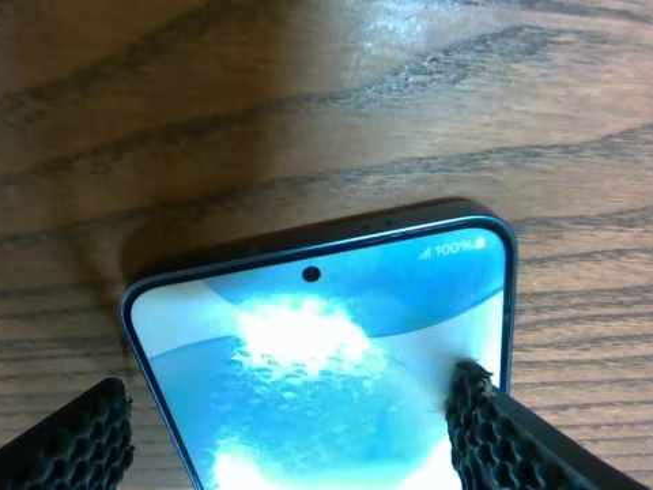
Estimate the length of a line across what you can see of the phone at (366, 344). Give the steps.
True size ≈ 8.0 cm
Edge pixels: (132, 346), (511, 343)
Size in pixels = √((511 − 132)² + (346 − 343)²) = 379 px
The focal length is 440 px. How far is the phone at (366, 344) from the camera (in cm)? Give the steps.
Depth = focal length × true size / size in pixels = 440 × 8.0 / 379 = 9.3 cm
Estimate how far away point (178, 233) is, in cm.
8.9
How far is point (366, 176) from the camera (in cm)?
8.5
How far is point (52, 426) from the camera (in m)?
0.07
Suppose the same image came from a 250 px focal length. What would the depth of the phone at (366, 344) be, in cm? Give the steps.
Depth = focal length × true size / size in pixels = 250 × 8.0 / 379 = 5.3 cm
